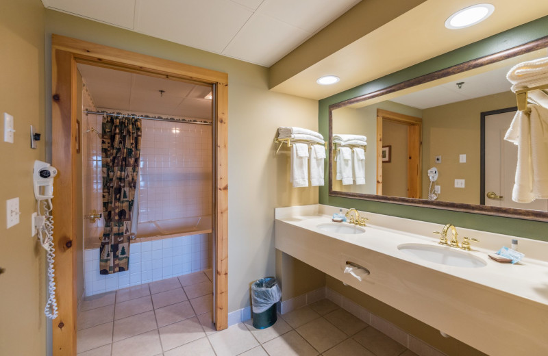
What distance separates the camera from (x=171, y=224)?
3.71 metres

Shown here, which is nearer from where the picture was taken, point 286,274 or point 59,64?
point 59,64

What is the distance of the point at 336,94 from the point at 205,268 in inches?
105

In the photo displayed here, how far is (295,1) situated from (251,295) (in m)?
2.21

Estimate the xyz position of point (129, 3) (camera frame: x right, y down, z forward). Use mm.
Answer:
(-815, -990, 1343)

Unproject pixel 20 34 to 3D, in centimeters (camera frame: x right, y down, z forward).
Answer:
(-113, -64, 106)

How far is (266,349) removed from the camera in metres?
1.76

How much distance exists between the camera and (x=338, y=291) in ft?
7.80

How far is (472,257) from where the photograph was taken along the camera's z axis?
4.14 ft

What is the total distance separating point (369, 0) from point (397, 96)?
754mm

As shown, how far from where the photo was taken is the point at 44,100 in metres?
1.35

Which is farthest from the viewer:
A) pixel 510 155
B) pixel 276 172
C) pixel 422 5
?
pixel 276 172

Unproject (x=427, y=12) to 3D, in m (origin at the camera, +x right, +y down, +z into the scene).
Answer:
(0.72, -0.78, 1.12)

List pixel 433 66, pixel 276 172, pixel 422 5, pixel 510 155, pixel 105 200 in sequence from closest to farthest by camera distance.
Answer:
pixel 422 5 → pixel 510 155 → pixel 433 66 → pixel 276 172 → pixel 105 200

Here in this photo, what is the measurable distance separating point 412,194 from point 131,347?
2365 mm

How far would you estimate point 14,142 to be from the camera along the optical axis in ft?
3.31

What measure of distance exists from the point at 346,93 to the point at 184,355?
249cm

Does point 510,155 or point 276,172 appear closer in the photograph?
point 510,155

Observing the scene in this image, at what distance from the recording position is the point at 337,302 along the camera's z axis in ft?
7.78

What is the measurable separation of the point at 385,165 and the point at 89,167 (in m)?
3.48

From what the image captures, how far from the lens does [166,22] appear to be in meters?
1.52

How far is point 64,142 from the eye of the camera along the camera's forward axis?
1417mm

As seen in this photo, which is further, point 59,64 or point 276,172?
point 276,172
